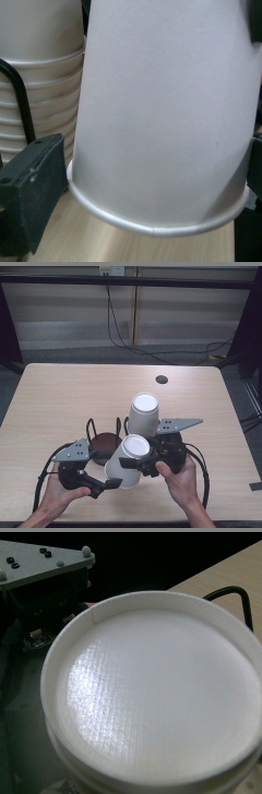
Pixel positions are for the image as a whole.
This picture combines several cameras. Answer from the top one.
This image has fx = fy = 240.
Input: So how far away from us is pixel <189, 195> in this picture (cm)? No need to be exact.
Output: 8 centimetres.
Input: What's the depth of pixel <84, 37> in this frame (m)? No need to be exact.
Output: 0.17 metres.
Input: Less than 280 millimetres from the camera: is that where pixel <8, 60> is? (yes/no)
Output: Yes.
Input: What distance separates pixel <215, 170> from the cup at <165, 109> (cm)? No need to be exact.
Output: 3 centimetres.
